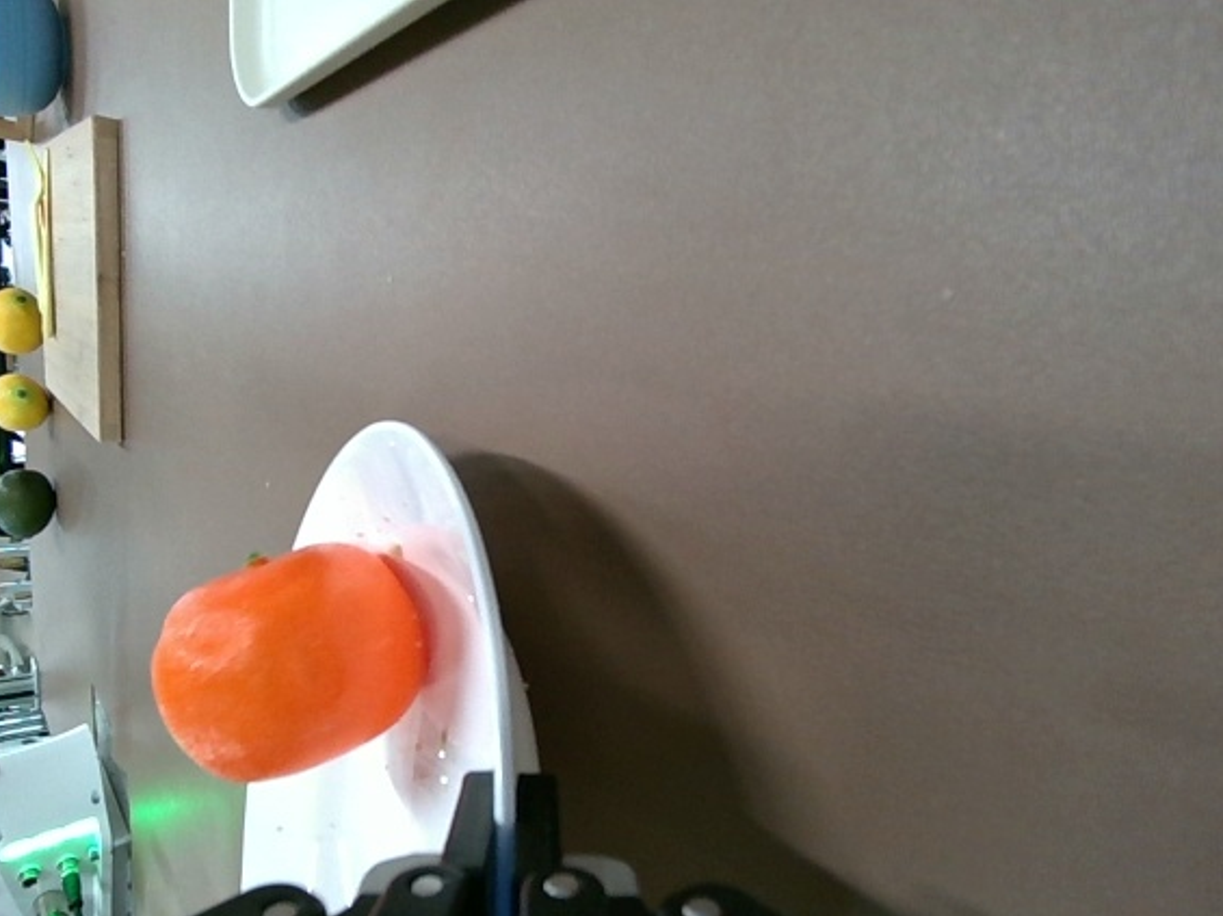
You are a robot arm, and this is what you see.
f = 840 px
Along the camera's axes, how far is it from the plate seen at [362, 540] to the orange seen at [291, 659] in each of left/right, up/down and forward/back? 0.8 cm left, then 2.8 cm down, then 3.9 cm back.
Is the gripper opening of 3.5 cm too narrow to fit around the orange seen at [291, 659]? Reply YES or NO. YES.
